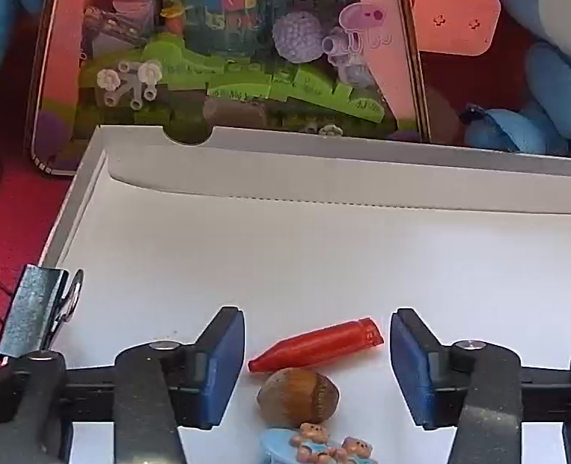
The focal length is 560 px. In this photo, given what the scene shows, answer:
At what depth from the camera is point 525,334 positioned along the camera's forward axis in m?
0.198

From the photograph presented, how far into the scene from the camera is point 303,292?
20.5 centimetres

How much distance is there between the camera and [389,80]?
0.693 feet

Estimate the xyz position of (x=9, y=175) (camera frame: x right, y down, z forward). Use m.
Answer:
(-0.128, -0.024, 0.236)

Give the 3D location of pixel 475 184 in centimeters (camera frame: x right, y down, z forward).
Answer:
(8.1, -2.0, 22.9)

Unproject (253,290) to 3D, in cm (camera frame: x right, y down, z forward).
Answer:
(-1.2, 2.1, 20.3)

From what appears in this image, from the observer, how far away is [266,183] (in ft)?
0.754

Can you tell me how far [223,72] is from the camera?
21.6cm

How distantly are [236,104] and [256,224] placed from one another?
0.049m

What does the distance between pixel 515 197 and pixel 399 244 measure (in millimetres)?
59

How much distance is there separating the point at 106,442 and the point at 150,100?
0.133 metres

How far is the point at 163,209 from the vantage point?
226mm

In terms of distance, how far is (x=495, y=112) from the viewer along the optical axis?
0.230 m

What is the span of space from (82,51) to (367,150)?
0.122 m

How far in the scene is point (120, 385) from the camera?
0.089 m

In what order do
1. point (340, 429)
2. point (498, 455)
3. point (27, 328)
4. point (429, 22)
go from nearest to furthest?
1. point (498, 455)
2. point (27, 328)
3. point (340, 429)
4. point (429, 22)

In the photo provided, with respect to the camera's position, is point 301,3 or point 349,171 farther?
point 349,171

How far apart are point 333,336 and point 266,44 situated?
0.371 ft

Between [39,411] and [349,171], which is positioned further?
[349,171]

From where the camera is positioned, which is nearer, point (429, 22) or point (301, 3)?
point (301, 3)

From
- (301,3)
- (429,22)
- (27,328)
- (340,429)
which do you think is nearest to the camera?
(27,328)

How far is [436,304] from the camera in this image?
20.6 centimetres
